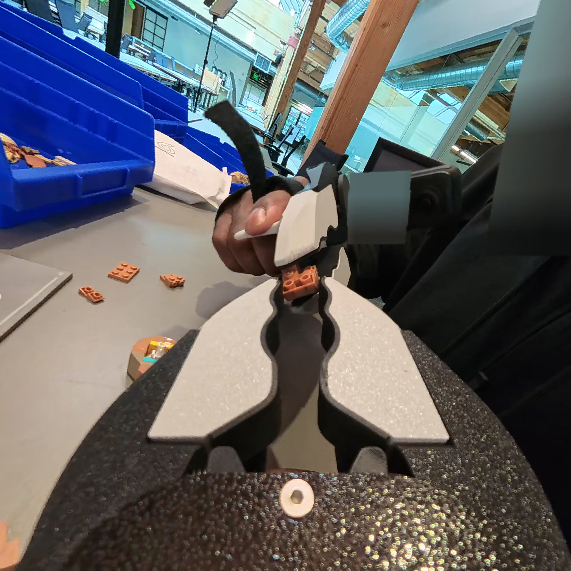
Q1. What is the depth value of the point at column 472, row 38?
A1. 277.9 cm.

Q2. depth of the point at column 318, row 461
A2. Its depth is about 18.2 cm.

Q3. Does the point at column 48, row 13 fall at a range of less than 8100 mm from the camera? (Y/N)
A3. Y

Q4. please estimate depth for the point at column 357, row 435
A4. I'd say 6.3 cm.

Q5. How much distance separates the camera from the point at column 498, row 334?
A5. 21.6 cm.

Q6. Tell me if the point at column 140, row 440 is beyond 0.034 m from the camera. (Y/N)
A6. Y

